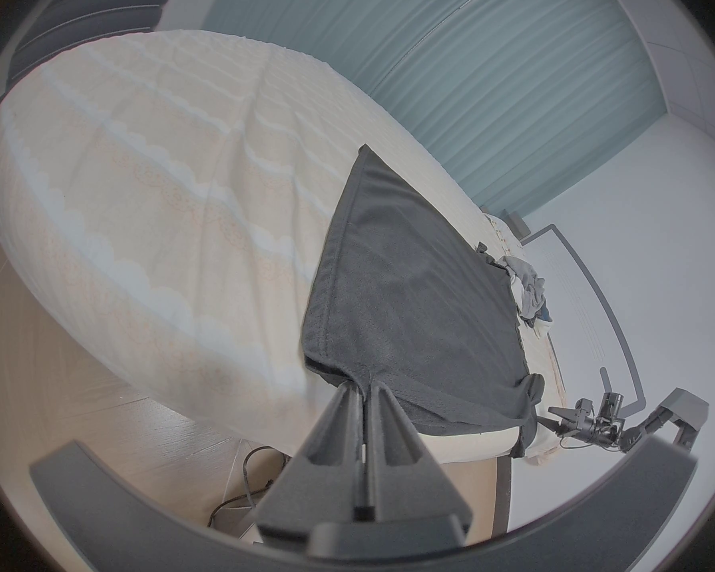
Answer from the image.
Q: Along the viewing direction, how far away is the surface at (484, 369)?
A: approximately 25.8 cm
Q: The surface at (456, 360): less than 11 cm from camera? Return a boolean.
A: false
Q: What is the Euclidean distance between the surface at (456, 379) and the surface at (456, 360)?
A: approximately 2.3 cm
Q: What's the z-distance of the surface at (472, 339) from the camera?
A: approximately 26.7 cm
Q: As seen in the photo, which lies farther from the camera: the surface at (456, 379) or the surface at (374, 207)?
A: the surface at (374, 207)
Q: Tell me the distance from the viewpoint to the surface at (294, 161).
A: approximately 19.1 cm
Q: Give me the depth of the surface at (275, 216).
A: approximately 15.0 cm
